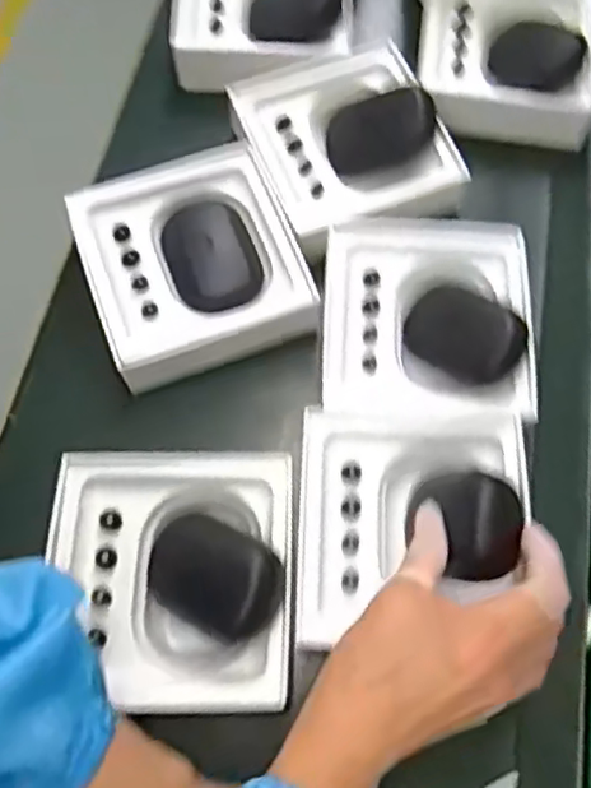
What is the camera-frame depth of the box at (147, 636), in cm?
46.5
